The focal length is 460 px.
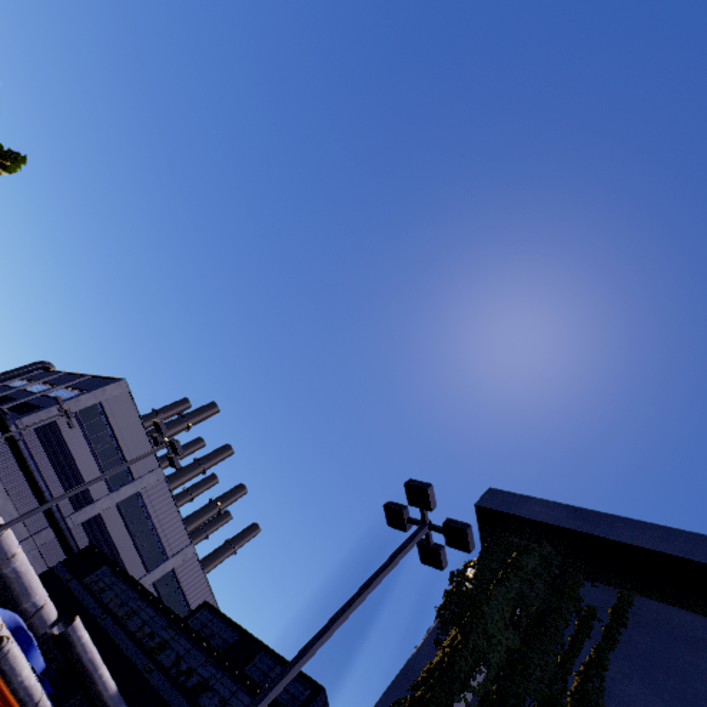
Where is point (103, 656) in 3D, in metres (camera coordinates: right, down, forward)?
(-12.25, 14.89, 20.83)

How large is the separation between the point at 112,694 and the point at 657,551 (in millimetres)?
20208

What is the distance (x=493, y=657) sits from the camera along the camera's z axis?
7006mm

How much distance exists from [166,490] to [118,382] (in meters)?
10.2

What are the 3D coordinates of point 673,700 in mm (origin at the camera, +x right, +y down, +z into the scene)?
(4660, 5092, 6346)

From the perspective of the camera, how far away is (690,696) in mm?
6358

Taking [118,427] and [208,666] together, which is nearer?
[208,666]

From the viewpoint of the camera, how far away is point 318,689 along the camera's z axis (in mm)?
20056

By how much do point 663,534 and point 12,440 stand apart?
35214mm

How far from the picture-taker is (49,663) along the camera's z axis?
21.3 m

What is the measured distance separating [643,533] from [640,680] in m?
2.42

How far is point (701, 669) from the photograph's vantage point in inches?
264

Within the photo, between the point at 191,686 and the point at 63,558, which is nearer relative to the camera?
the point at 191,686

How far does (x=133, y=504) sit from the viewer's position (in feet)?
119

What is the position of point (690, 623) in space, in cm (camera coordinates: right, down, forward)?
(566, 458, 745)

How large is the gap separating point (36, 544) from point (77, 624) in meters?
19.4

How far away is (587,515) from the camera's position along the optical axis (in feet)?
29.1

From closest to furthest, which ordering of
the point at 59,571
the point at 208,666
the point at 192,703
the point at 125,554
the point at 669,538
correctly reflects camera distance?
the point at 669,538
the point at 192,703
the point at 208,666
the point at 59,571
the point at 125,554

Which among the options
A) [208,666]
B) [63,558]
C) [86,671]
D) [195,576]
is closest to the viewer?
[86,671]

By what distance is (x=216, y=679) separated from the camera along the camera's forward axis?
18476 mm

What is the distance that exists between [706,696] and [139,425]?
37917 millimetres

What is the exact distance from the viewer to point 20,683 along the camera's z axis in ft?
49.8

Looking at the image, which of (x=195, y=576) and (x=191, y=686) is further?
(x=195, y=576)
